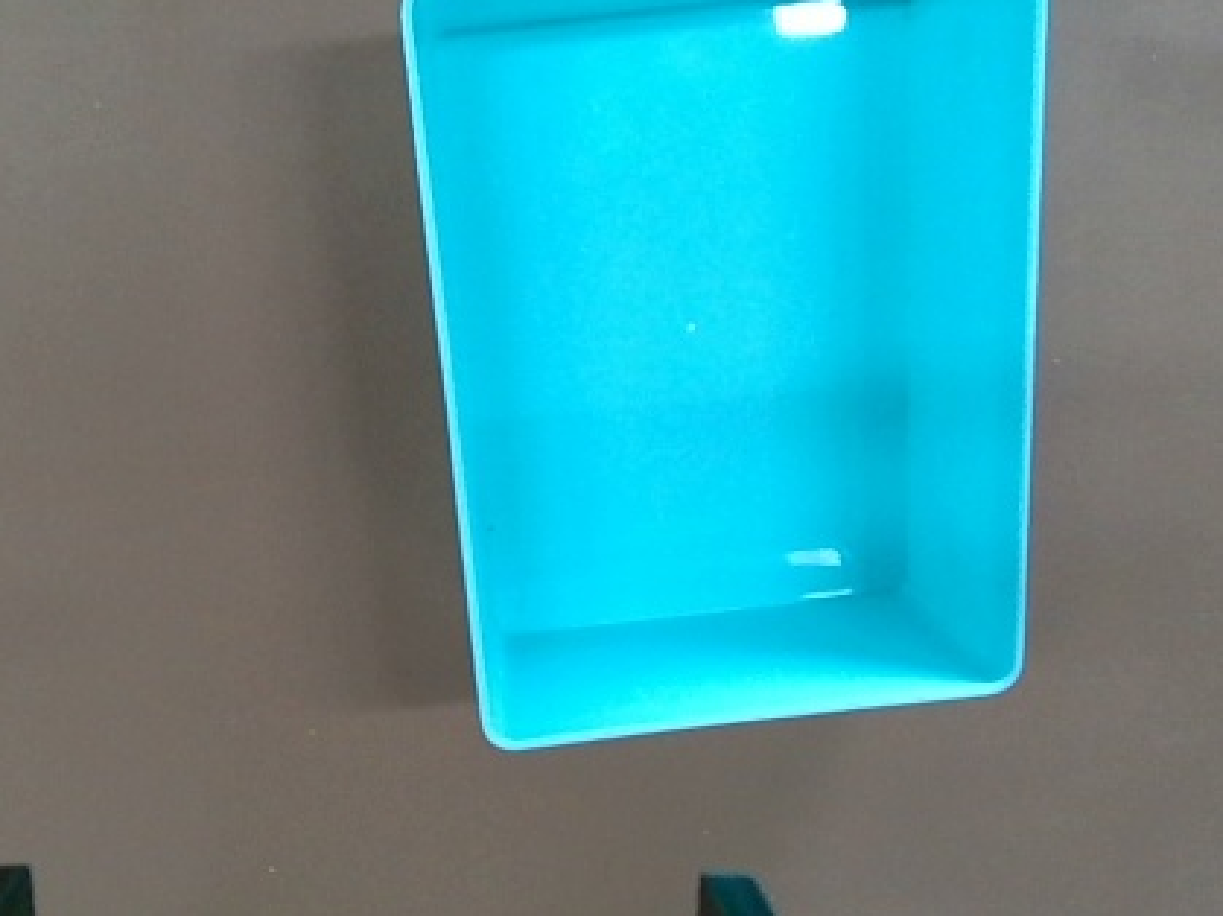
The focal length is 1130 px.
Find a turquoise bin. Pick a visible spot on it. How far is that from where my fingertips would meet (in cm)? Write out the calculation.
Where the fingertips would meet: pixel (376, 899), depth ≈ 16.4 cm
Turquoise bin: pixel (731, 170), depth ≈ 53.0 cm
Forward = object depth − fingertip depth = 53.0 − 16.4 = 36.6 cm
Right of the fingertips ≈ 14.2 cm
Down from the fingertips ≈ -20.9 cm
Distance = √(forward² + right² + down²) = √(36.6² + 14.2² + (-20.9)²) = 44.5 cm
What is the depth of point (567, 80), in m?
0.52
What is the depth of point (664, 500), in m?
0.57
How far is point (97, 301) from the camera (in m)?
0.54
